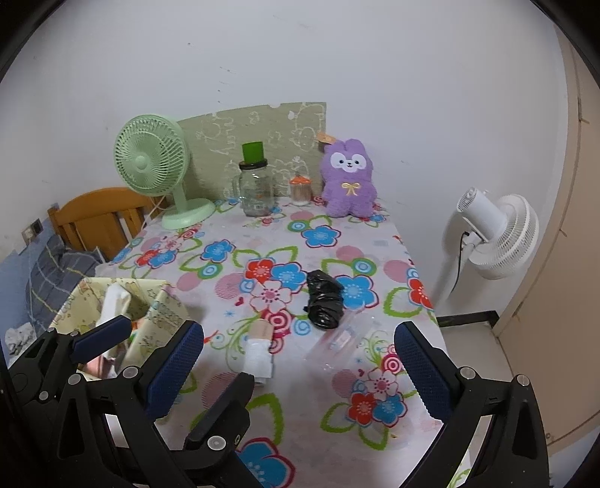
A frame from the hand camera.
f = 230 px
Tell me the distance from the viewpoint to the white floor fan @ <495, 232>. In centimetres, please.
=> 48.6 cm
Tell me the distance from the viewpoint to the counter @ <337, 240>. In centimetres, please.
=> 47.8 cm
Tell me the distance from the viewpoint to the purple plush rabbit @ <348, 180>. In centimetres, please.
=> 52.9 cm
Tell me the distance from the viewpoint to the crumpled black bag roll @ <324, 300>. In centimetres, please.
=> 30.5 cm
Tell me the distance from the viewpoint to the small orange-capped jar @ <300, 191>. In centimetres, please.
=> 60.3 cm
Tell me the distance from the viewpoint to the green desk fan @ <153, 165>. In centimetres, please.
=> 42.5 cm
